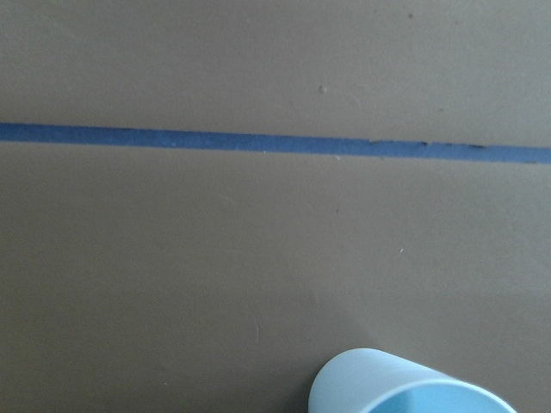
point column 31, row 105 camera distance (m): 0.210
estimated depth of point column 270, row 283 (m): 0.213
estimated depth of point column 168, row 293 (m): 0.207
